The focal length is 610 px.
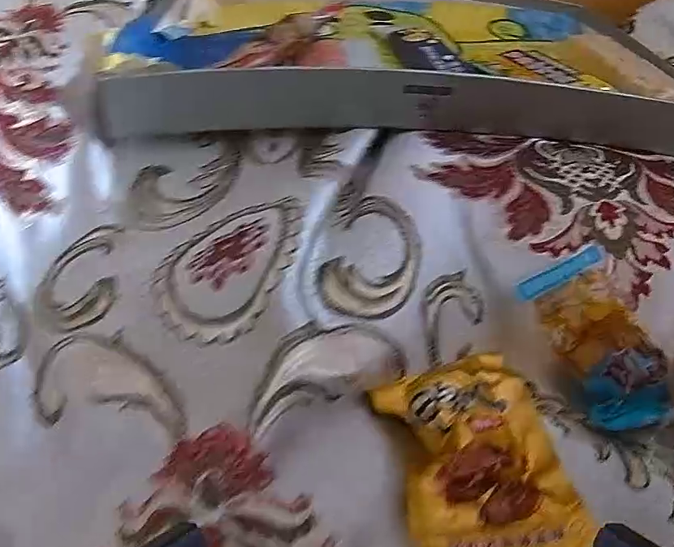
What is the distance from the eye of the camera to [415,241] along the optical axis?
0.844 feet

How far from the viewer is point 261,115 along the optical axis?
306mm

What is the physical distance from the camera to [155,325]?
9.08 inches

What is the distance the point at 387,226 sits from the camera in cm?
26.3

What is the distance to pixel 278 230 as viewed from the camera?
24.7cm

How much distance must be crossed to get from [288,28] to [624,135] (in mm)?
206

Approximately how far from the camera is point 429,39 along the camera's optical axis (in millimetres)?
393

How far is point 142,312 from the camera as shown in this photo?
23.7 centimetres

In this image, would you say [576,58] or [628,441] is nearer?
[628,441]

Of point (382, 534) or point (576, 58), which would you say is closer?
point (382, 534)

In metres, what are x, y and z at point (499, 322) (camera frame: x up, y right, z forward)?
(-0.020, 0.070, 0.252)

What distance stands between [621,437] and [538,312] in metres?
0.061

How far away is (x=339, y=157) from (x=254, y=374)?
12.7 centimetres

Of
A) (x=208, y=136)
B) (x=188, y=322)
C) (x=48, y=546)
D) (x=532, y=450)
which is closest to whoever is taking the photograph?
(x=48, y=546)

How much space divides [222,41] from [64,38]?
0.416 ft

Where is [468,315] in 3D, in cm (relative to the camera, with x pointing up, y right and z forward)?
(-1.7, 5.5, 24.8)

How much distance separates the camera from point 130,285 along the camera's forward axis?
25.3cm

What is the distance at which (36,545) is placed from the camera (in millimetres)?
166

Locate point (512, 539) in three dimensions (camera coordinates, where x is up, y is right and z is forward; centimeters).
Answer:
(-8.3, 5.5, 17.1)

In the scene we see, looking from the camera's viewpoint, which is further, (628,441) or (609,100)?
(609,100)

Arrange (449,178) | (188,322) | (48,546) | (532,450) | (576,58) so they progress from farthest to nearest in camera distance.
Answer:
1. (576,58)
2. (449,178)
3. (188,322)
4. (532,450)
5. (48,546)

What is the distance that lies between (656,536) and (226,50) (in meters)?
0.386

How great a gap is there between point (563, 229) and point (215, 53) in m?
0.261
